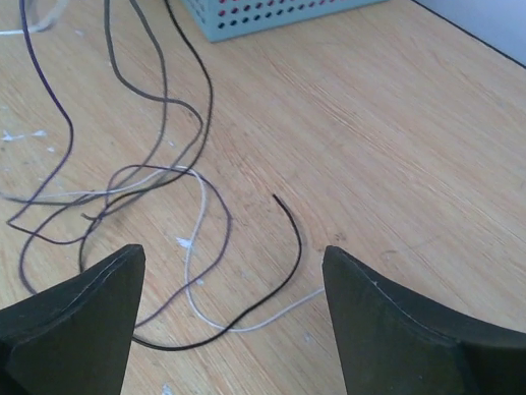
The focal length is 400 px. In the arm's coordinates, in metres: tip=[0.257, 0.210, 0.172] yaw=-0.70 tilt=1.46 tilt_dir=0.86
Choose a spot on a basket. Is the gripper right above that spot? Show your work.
Basket: pixel (239, 3)
Where the gripper would land: (233, 358)
Gap right in the picture ≈ 0.003 m
Gap up in the picture ≈ 0.350 m
Picture right, in the arm's axes = (cos(yaw), sin(yaw)) = (cos(-0.70), sin(-0.70)) = (0.765, -0.644)
Picture up, in the arm's axes = (-sin(yaw), cos(yaw)) = (0.644, 0.765)
Move = gap right × picture right + gap up × picture up = 0.003 × (0.765, -0.644) + 0.350 × (0.644, 0.765) = (0.228, 0.266) m
New position = tip + move = (0.257, 0.210) + (0.228, 0.266) = (0.485, 0.476) m
Length of the move = √(0.228² + 0.266²) = 0.350 m
Lined up (within 0.02 m)? 0.350 ≥ 0.02, so no
